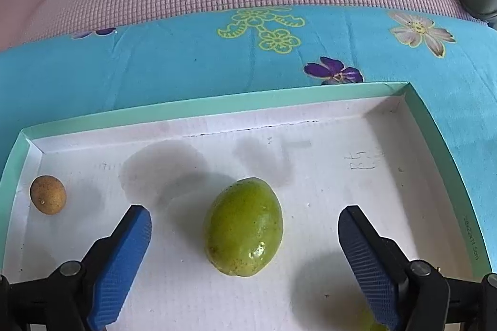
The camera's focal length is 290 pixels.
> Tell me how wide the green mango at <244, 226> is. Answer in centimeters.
3.8 centimeters.
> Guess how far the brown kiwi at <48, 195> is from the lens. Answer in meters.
0.156 meters.
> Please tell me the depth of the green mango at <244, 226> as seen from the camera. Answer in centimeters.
12.5 centimeters.
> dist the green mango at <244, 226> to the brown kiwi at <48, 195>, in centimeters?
13.1 centimeters.
